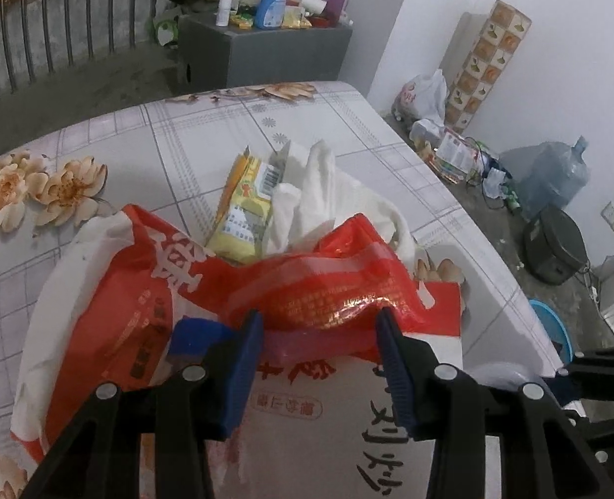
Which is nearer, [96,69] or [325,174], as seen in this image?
[325,174]

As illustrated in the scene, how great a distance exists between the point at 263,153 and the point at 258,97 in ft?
0.289

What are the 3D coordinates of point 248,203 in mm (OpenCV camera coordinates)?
(-40, -31, 202)

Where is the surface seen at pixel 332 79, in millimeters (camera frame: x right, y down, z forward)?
(97, -689, 1091)

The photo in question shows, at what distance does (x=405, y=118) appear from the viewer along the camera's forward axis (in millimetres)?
1292

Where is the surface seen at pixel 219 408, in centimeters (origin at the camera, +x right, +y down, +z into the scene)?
(-2.3, 4.0, 6.8)

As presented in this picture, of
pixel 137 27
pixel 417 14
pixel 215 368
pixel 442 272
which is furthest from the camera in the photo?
pixel 137 27

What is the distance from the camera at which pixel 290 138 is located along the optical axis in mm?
269

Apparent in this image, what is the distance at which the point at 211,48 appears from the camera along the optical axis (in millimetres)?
722

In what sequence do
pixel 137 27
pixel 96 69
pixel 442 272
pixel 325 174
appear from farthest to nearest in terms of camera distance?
pixel 137 27
pixel 96 69
pixel 442 272
pixel 325 174

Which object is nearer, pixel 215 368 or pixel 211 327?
pixel 215 368

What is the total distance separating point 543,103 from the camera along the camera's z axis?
976 millimetres

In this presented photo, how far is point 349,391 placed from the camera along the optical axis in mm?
128

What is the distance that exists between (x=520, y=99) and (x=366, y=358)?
5.142 feet

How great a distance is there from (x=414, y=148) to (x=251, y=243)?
1.203 meters

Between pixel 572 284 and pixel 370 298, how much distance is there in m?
1.428

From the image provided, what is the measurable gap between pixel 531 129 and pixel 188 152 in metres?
1.552

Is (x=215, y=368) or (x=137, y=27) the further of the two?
(x=137, y=27)

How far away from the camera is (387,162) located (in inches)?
11.28

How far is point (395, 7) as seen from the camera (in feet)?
2.759

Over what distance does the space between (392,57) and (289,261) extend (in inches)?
49.85

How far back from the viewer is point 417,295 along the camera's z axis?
13.5 centimetres

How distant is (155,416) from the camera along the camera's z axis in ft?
0.192
